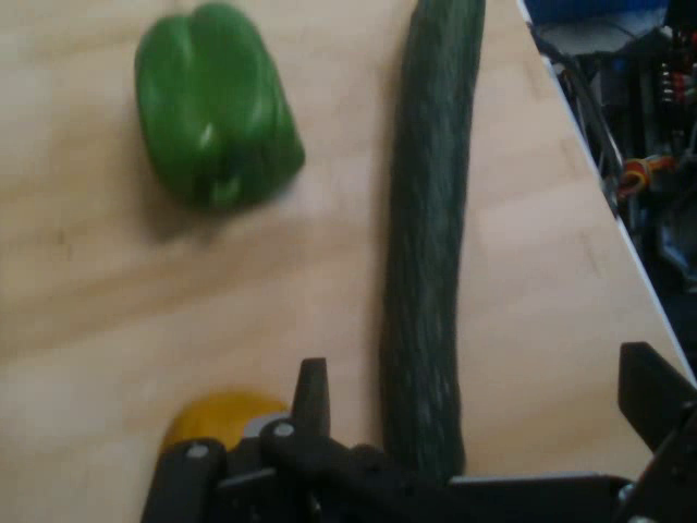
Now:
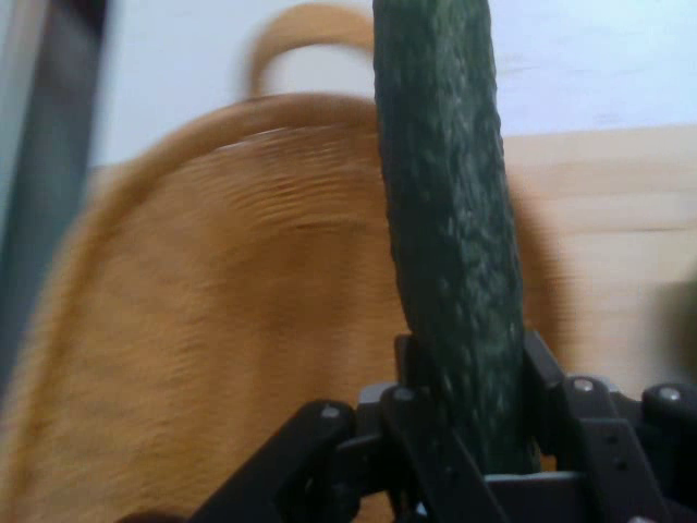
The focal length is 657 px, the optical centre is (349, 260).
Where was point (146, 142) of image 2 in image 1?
out of view
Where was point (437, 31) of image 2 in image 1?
moved
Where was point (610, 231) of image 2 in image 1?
[90, 51]
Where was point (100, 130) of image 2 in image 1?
out of view
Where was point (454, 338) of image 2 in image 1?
moved
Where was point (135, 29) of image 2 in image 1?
out of view
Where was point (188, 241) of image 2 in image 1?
out of view
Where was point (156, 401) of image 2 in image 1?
out of view
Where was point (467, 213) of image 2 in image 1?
moved
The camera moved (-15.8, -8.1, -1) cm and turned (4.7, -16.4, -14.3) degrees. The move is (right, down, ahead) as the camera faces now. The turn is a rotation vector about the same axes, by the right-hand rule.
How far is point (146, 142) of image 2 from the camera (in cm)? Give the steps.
Match in image 1: out of view, so can't triangulate
Depth ≈ 47.0 cm
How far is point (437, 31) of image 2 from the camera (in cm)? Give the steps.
Match in image 1: it moved, so can't triangulate
Depth ≈ 15.2 cm
